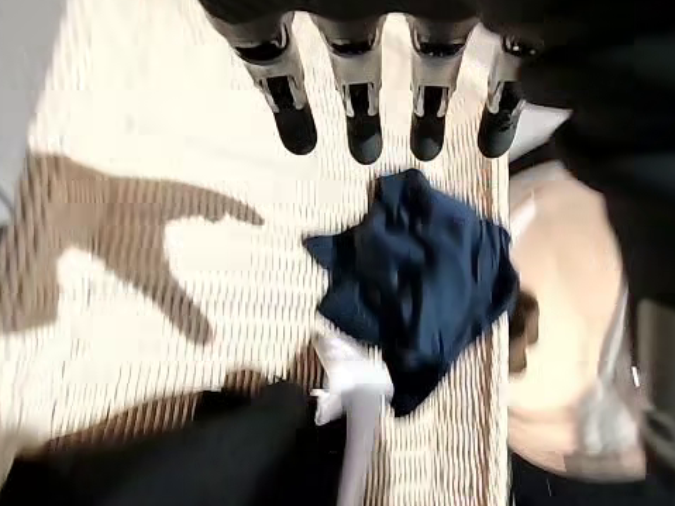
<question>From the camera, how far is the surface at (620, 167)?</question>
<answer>0.067 m</answer>
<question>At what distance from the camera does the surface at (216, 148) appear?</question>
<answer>0.337 m</answer>
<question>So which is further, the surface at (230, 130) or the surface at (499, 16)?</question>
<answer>The surface at (230, 130)</answer>
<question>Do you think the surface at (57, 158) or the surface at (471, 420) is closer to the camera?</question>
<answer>The surface at (57, 158)</answer>
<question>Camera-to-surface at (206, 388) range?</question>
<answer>0.295 m</answer>
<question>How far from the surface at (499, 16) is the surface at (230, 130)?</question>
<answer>0.306 m</answer>
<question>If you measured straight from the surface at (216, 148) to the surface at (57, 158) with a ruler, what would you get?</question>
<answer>0.099 m</answer>
